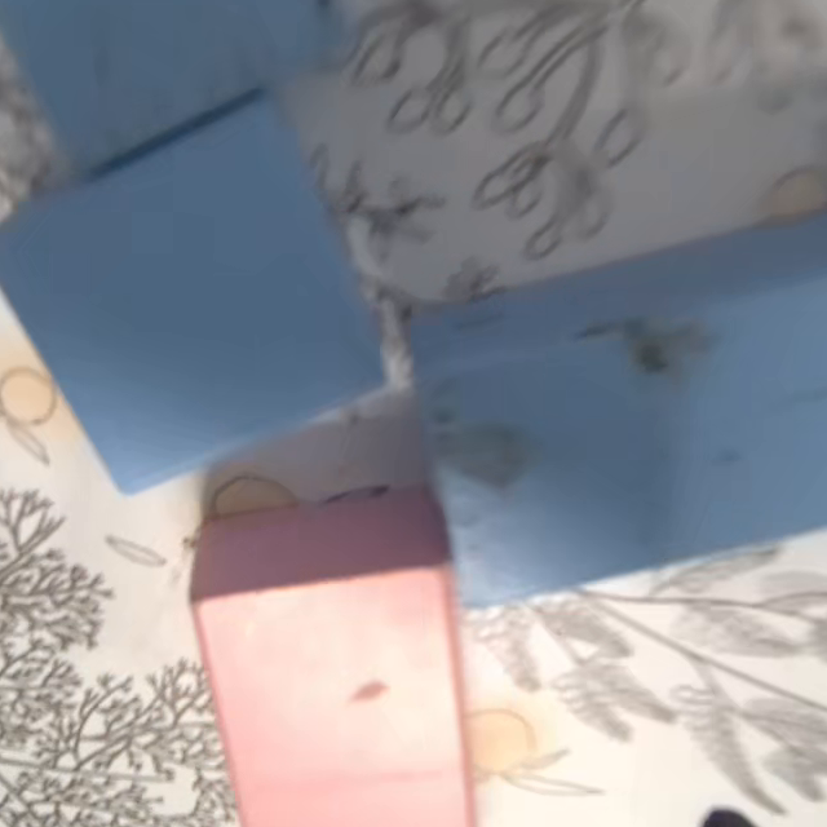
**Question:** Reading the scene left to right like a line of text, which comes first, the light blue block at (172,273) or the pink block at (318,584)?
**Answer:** the light blue block

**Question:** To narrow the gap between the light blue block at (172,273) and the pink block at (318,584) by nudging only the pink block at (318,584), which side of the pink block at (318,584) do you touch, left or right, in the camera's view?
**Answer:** right

